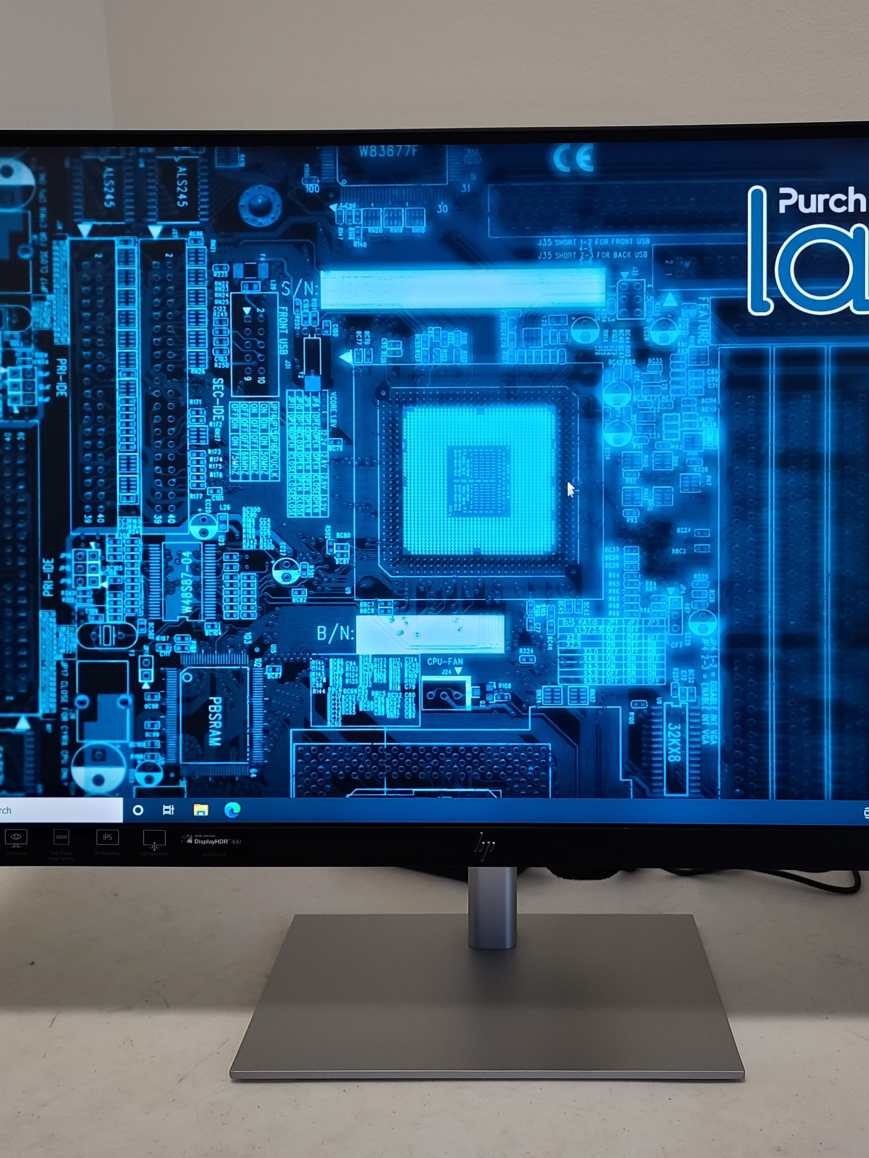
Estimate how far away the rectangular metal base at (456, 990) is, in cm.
67.4
